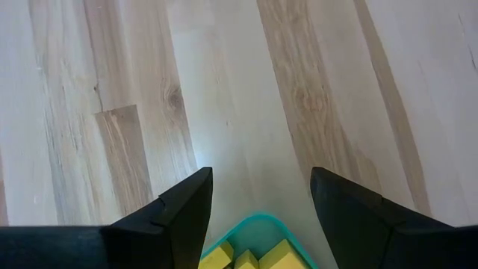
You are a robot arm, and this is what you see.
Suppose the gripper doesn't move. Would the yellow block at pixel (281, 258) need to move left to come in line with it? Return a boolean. True
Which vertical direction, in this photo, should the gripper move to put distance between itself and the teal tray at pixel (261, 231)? Up.
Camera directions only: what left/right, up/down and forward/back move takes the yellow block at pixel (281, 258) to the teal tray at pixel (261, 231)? 12mm left, 9mm up and 30mm forward.
